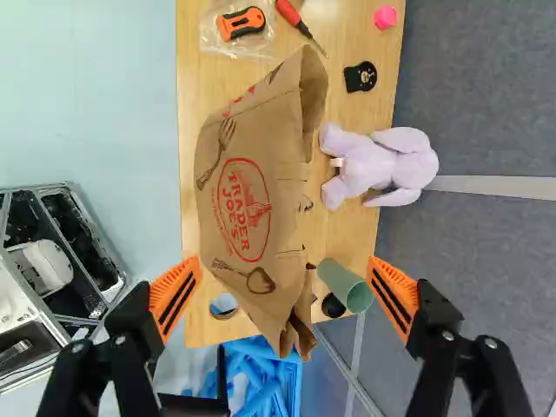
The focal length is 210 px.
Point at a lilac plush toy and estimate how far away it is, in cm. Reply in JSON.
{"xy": [383, 165], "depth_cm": 52.5}
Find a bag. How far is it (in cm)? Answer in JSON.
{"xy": [248, 209], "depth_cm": 35.8}
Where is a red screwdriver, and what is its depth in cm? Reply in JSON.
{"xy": [293, 15], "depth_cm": 47.0}
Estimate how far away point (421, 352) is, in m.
0.108
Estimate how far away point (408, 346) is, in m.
0.121
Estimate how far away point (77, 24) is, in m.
0.838
